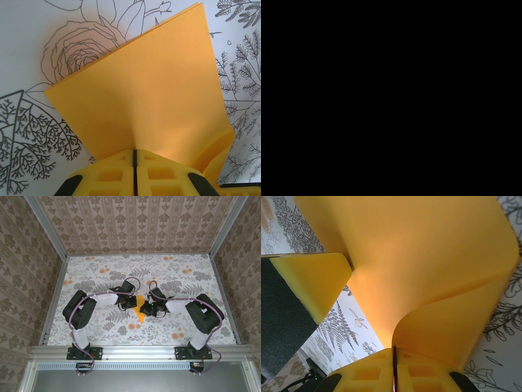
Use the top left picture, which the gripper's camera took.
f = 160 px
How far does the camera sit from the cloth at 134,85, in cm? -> 8.3 centimeters
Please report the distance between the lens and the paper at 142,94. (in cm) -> 8.7 centimeters
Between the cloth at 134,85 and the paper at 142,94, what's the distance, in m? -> 0.007 meters
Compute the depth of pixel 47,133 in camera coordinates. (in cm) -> 7.2 centimeters
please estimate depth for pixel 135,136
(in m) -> 0.092 meters
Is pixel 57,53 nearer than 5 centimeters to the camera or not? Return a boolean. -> false
